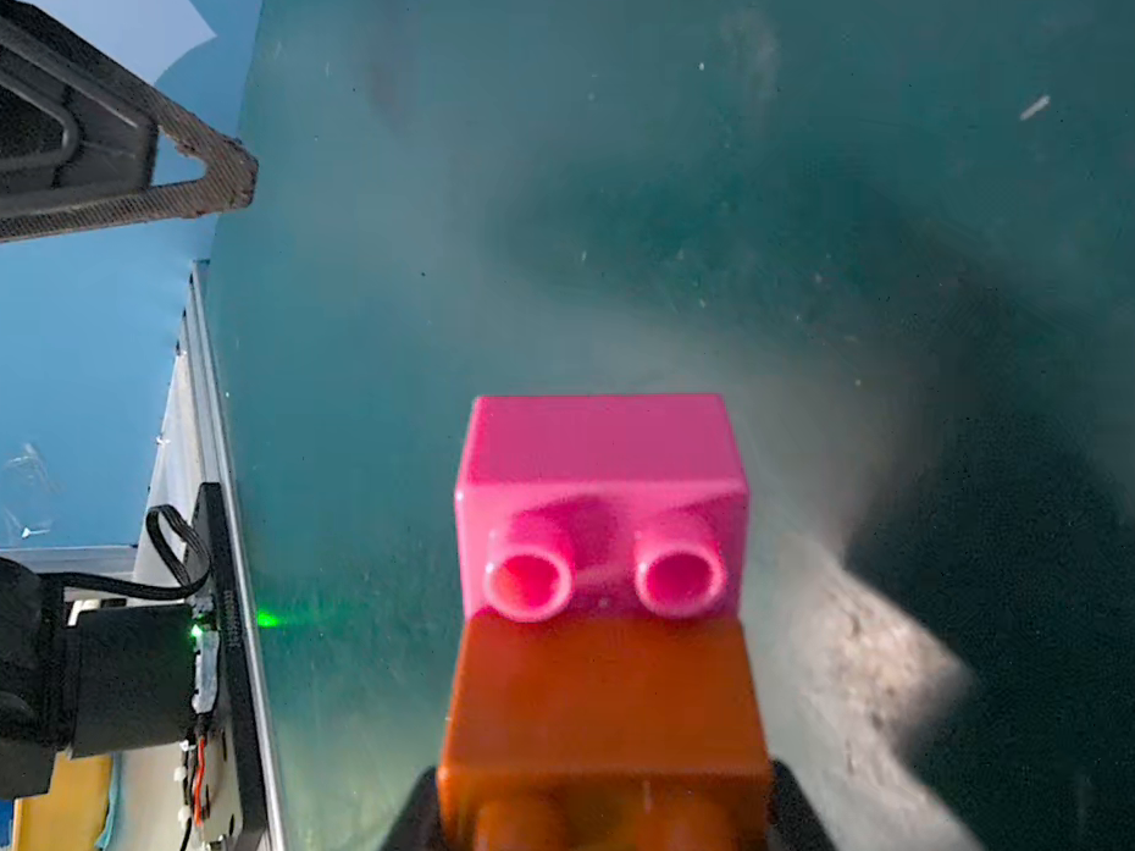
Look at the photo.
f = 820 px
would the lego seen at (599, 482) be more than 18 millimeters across Yep
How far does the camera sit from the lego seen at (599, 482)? 88 millimeters
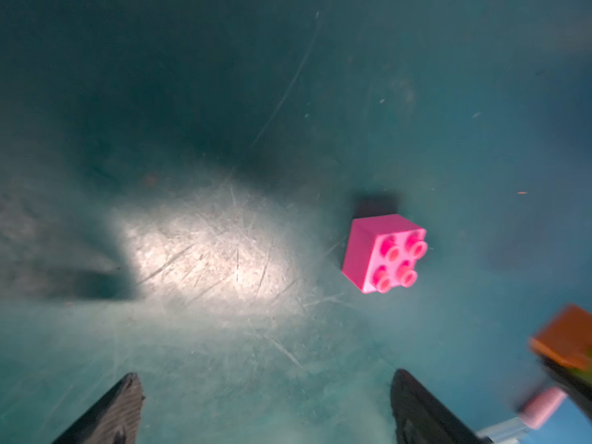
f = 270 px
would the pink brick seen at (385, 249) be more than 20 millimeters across Yep
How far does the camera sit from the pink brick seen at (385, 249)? 131 millimeters
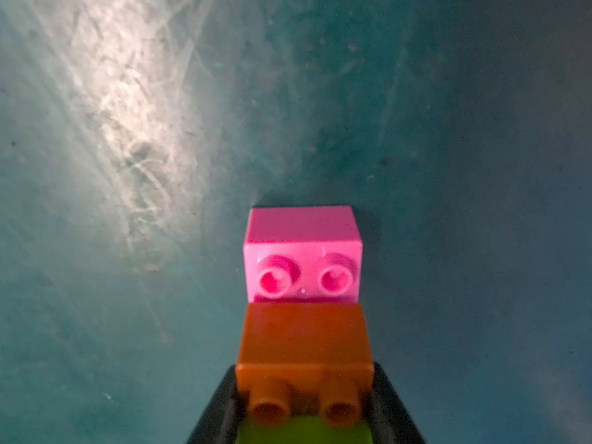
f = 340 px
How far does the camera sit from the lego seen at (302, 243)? 89 millimeters
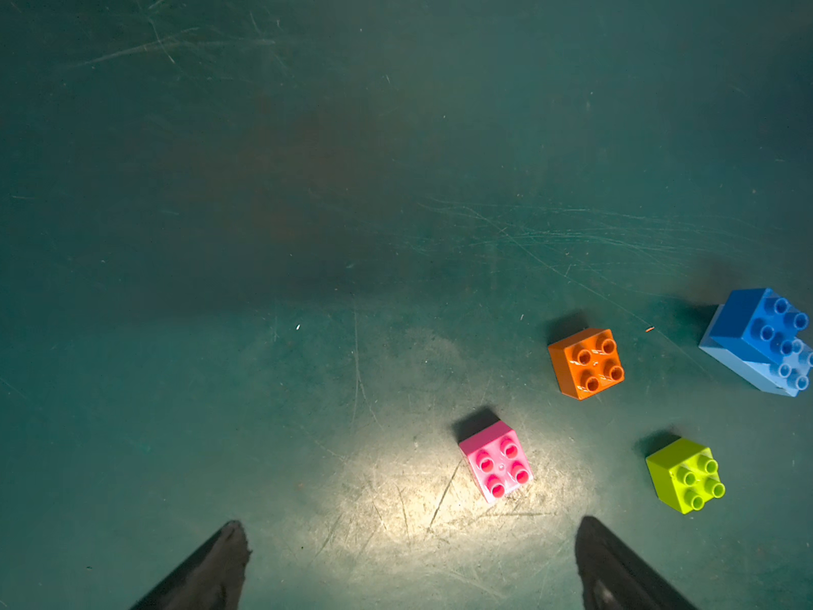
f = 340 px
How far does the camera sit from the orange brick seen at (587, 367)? 201 millimeters
